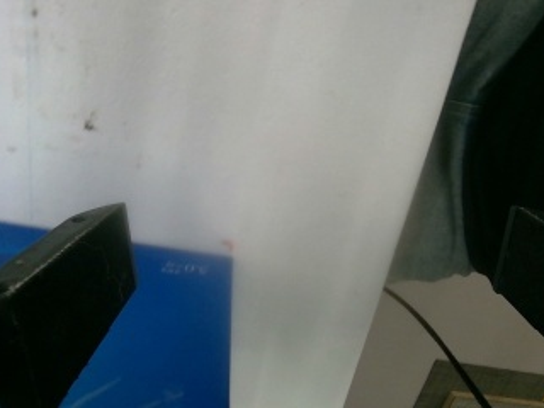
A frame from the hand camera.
Along the camera's viewing axis, the point at <31, 233> is 0.276 m out.
Along the camera's viewing axis, the point at <186, 77> is 0.261 m out.
Along the camera's viewing axis, the point at <277, 99> is 0.272 m out.
Along the camera's viewing axis, the point at <138, 92> is 0.261 m out.
Along the camera's viewing axis, the point at <48, 39> is 0.245 m out.
